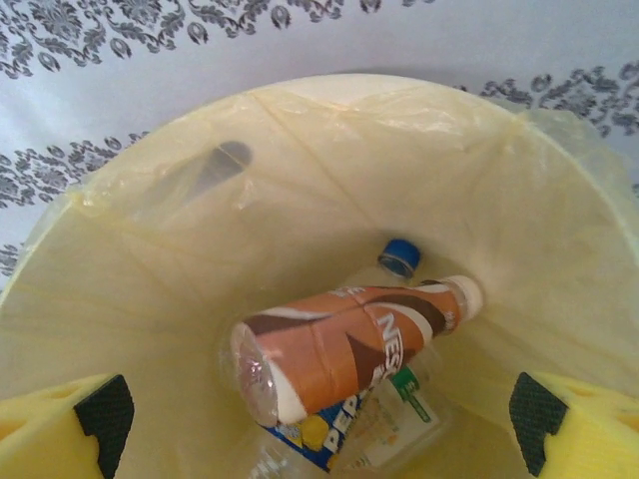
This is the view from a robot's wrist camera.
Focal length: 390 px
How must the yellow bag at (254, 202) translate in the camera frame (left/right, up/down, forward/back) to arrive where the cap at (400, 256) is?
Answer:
Right by 4.4 in, down by 1.6 in, forward by 0.8 in
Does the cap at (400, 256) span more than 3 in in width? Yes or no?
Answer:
No
